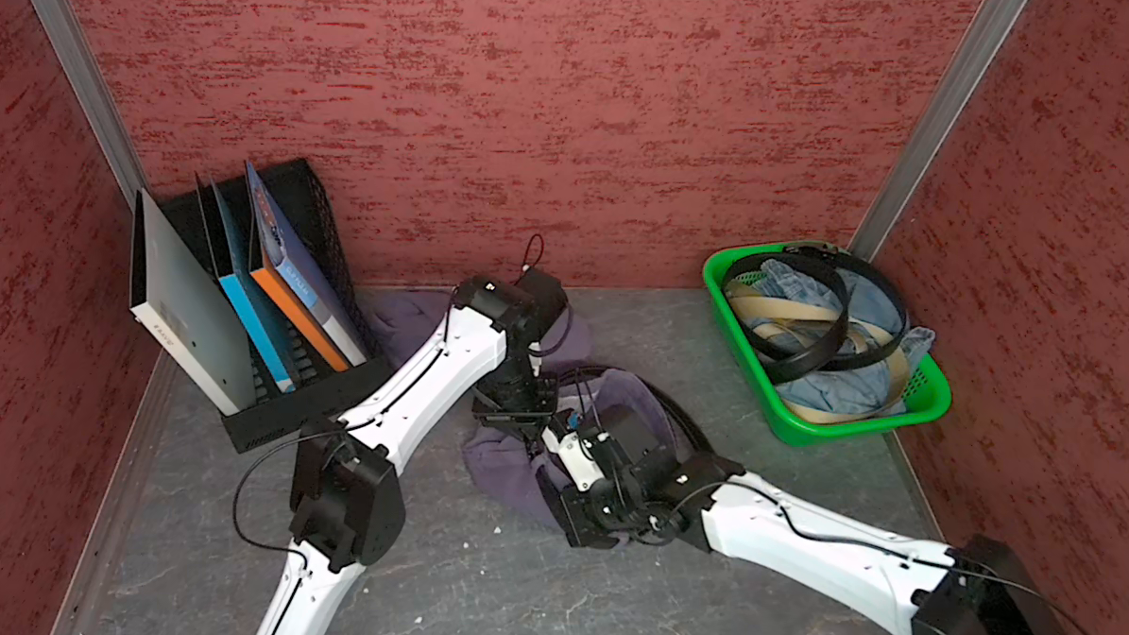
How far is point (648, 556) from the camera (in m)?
0.921
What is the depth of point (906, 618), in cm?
46.2
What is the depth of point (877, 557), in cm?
49.0
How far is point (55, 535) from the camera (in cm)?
90.7
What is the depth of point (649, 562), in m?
0.919
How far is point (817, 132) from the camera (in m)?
1.022
